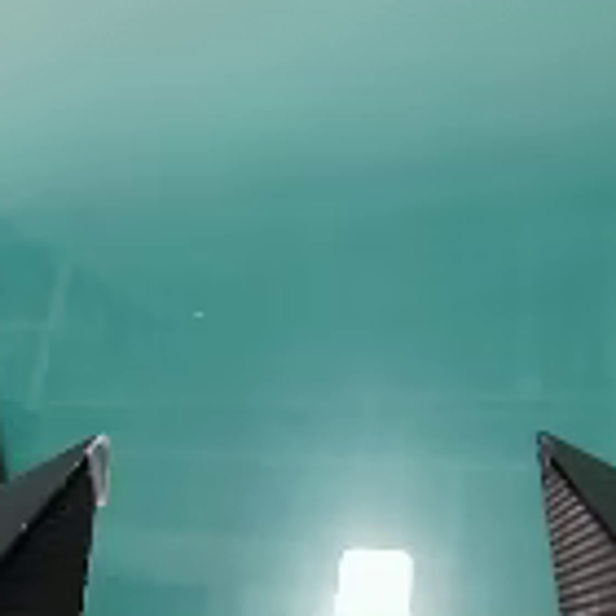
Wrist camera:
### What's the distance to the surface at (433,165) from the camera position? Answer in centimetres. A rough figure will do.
Maybe 47cm.

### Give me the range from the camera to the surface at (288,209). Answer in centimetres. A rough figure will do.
About 50cm.

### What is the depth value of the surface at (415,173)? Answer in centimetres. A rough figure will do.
About 47cm.

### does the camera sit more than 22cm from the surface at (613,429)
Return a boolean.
true

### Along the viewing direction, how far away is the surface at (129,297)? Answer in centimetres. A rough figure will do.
Close to 51cm.

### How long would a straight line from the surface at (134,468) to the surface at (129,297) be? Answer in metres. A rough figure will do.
I'd say 0.09m.

